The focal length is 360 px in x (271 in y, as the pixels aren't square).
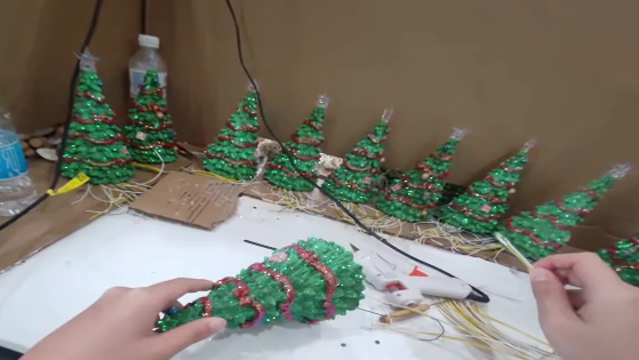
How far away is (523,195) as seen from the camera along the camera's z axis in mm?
684

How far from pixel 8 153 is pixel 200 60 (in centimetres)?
42.9

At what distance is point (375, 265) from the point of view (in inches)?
16.75

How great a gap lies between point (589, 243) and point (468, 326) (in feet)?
1.455

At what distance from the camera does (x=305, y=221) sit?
21.05 inches

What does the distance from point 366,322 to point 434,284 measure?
0.113 meters

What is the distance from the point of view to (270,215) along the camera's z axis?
533 millimetres

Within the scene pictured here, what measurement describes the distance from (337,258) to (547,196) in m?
0.530

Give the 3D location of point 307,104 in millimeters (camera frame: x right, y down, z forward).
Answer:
(-27, -158, 684)

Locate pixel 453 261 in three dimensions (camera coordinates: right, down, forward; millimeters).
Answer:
(187, 153, 523)

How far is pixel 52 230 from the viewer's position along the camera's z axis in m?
0.353

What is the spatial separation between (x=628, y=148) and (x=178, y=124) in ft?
2.550

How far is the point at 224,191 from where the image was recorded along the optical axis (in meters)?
0.553

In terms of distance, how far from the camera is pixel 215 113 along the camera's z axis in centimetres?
72.5

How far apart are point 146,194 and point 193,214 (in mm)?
83

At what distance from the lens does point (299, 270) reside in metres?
0.276

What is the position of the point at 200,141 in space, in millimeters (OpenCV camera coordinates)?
(-239, -97, 746)

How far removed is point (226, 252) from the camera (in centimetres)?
40.9
